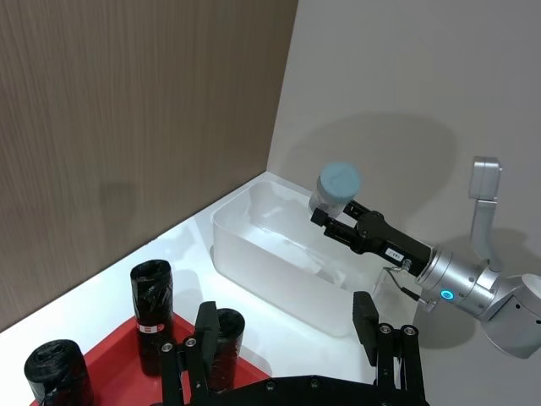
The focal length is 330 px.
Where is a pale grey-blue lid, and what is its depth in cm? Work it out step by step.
Position in the image: (339, 181)
Edge pixels: (318, 183), (360, 183)
Apparent size = 360 - 318 = 42 px
Actual size: about 5.2 cm
Distance = focal length * actual size / apparent size = 330 * 5.2 / 42 = 40.9 cm
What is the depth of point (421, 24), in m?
0.643
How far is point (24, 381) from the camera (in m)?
0.422
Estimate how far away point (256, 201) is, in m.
0.707
